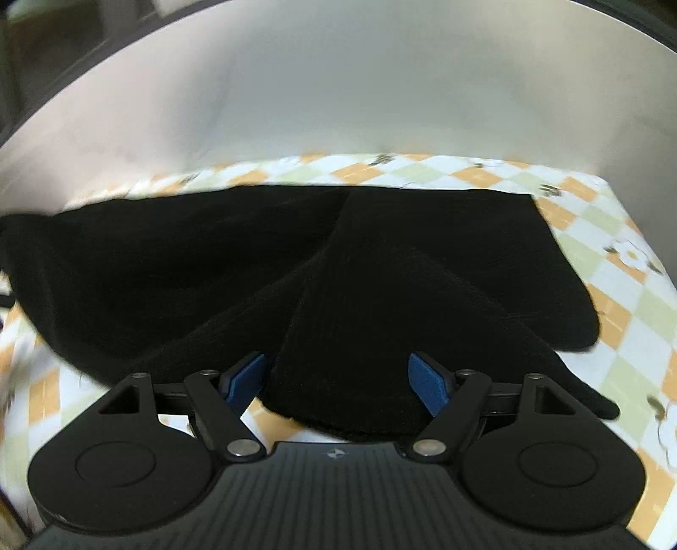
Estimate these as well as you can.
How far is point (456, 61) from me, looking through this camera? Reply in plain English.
From the lens, point (456, 61) is about 12.4 inches away.
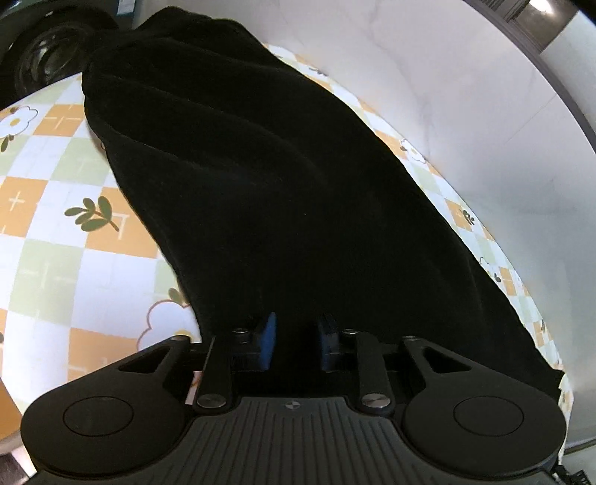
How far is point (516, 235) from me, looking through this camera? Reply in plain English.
From the lens, point (516, 235) is about 18.7 inches away.
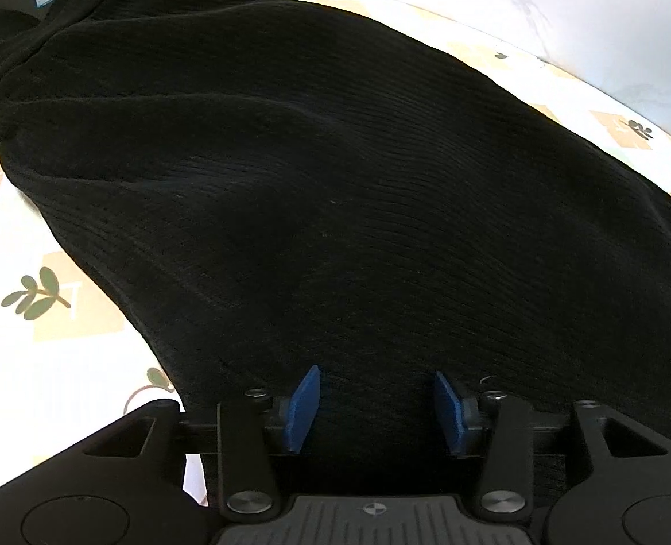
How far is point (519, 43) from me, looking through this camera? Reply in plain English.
From the lens, point (519, 43) is about 14.1 inches away.
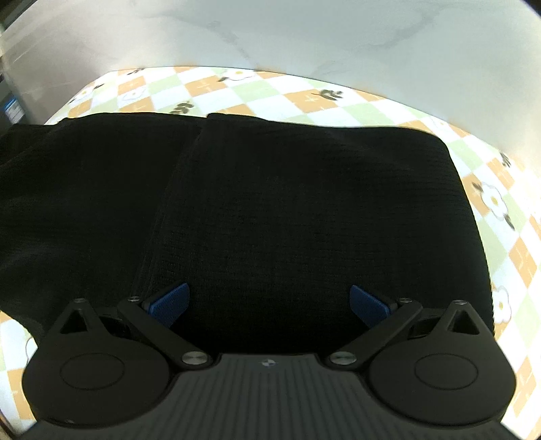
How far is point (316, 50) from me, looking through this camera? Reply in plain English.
From the lens, point (316, 50) is about 11.8 inches away.
